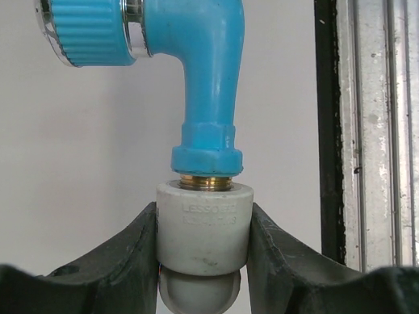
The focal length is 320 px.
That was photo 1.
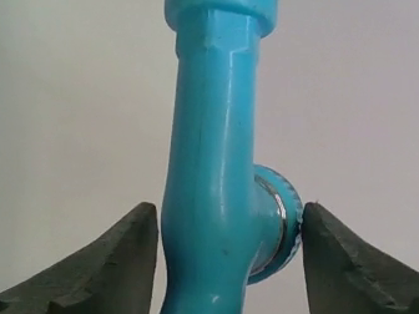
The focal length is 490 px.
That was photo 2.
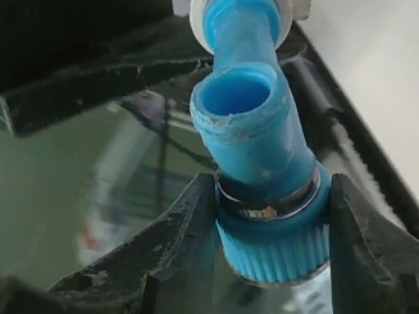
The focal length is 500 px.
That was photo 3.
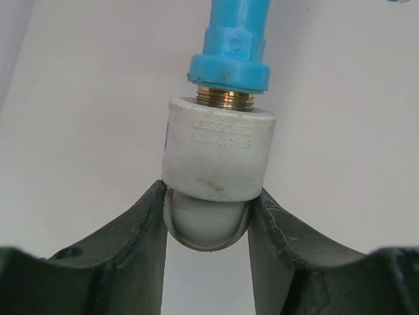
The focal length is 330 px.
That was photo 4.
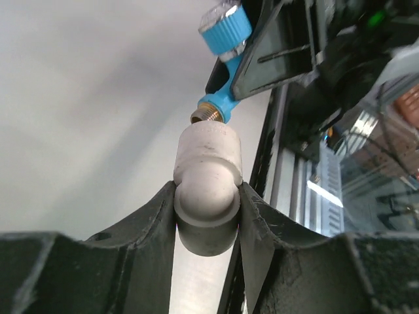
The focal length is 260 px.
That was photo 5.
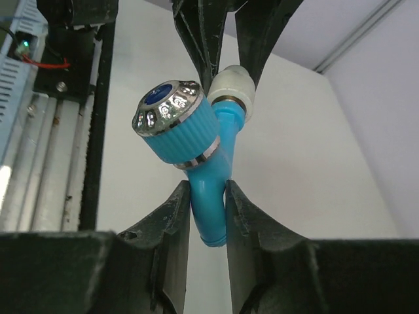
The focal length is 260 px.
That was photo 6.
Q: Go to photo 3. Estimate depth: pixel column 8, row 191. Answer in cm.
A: 104.0 cm
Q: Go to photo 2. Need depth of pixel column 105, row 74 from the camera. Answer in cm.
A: 54.2 cm
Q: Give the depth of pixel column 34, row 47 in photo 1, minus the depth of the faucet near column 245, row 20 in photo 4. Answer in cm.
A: 34.4 cm
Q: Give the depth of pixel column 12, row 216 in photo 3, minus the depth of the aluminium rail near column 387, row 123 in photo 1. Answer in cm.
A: 77.4 cm
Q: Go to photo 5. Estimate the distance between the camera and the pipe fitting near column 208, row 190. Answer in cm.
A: 11.5 cm
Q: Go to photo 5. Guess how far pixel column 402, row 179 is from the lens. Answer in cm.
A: 50.2 cm
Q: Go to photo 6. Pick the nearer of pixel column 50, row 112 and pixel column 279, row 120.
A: Pixel column 50, row 112
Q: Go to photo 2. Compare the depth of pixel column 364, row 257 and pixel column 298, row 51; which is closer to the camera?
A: Pixel column 364, row 257
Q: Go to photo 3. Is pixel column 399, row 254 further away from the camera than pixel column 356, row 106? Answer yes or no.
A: No
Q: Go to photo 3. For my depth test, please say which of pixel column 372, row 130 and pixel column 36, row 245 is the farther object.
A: Pixel column 36, row 245
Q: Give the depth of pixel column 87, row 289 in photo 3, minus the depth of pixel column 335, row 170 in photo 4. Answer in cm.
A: -23.8 cm
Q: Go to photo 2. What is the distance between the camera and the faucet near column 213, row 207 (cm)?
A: 10.1 cm
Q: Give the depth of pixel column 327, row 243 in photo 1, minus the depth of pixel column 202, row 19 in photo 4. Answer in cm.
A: -9.6 cm
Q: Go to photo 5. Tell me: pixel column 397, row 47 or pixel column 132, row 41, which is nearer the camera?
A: Pixel column 397, row 47
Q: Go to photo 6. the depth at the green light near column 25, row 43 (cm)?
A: 39.0 cm
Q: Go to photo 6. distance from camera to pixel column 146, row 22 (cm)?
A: 55.9 cm
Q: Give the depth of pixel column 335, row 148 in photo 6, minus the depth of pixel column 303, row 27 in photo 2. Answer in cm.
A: -15.3 cm
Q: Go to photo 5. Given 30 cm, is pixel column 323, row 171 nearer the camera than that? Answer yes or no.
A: No
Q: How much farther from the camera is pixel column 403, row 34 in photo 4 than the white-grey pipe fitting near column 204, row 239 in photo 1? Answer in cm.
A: 18.8 cm
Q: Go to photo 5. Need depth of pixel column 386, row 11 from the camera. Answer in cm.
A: 26.2 cm
